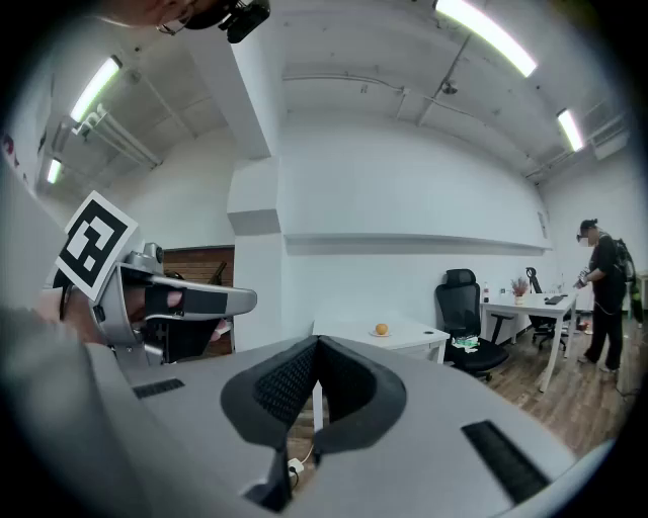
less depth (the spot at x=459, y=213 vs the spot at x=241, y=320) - The spot at x=241, y=320.
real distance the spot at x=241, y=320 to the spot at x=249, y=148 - 1.35 m.
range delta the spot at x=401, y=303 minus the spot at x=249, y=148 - 0.30 m.
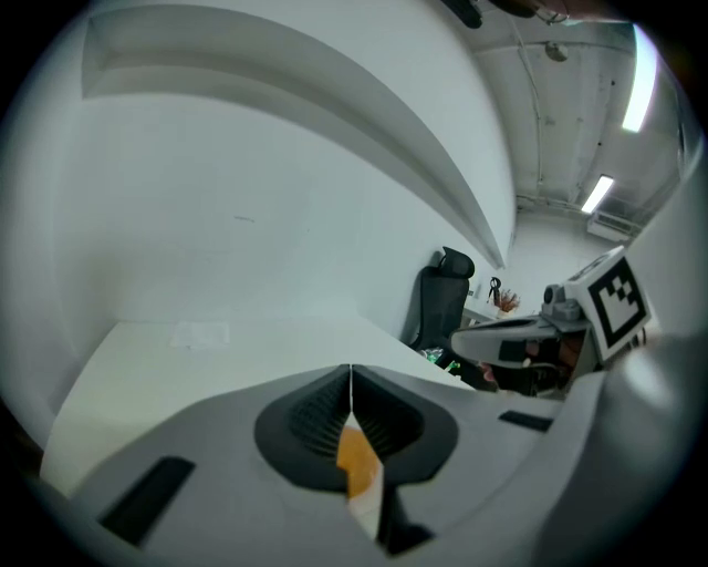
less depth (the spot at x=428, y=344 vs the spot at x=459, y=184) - The spot at x=459, y=184.
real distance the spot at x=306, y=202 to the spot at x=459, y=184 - 0.77 m.
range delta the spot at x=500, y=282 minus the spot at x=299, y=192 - 1.41 m.
